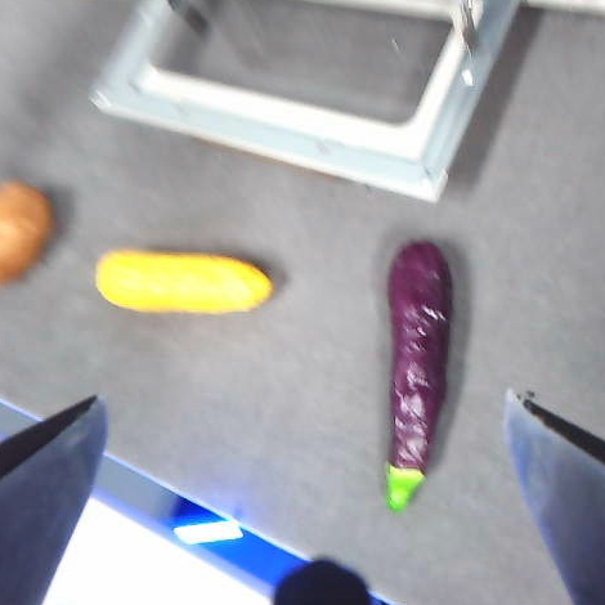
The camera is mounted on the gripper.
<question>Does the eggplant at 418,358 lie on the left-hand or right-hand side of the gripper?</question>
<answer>right</answer>
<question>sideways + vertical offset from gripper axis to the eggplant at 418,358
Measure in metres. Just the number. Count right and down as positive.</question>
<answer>(0.066, 0.093)</answer>
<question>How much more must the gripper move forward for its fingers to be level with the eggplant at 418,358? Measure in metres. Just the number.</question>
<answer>0.206</answer>
